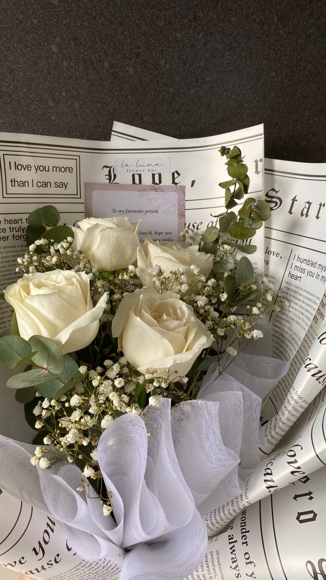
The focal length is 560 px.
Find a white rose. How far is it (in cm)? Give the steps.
Pixel: (57, 308)
Endpoints: (6, 288), (98, 325)
Apparent span = sqrt((98 - 6)^2 + (325 - 288)^2) = 99 px
True span: about 7.2 cm
Depth = focal length * true span / apparent span = 560 * 7.2 / 99 = 40.7 cm
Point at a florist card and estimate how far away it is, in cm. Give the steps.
Pixel: (140, 208)
Endpoints: (84, 195), (183, 217)
Apparent span = sqrt((183 - 84)^2 + (217 - 195)^2) = 101 px
True span: about 9.7 cm
Depth = focal length * true span / apparent span = 560 * 9.7 / 101 = 53.8 cm
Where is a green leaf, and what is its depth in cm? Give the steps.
Pixel: (61, 380)
Endpoints: (46, 396), (77, 364)
Apparent span = sqrt((77 - 46)^2 + (396 - 364)^2) = 45 px
True span: about 3.3 cm
Depth = focal length * true span / apparent span = 560 * 3.3 / 45 = 41.1 cm
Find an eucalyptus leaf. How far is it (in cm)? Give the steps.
Pixel: (30, 379)
Endpoints: (6, 383), (54, 374)
Apparent span = sqrt((54 - 6)^2 + (383 - 374)^2) = 49 px
True span: about 3.6 cm
Depth = focal length * true span / apparent span = 560 * 3.6 / 49 = 41.1 cm
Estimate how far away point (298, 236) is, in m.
0.497
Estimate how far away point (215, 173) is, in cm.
53.2
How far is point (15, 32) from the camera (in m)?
0.555
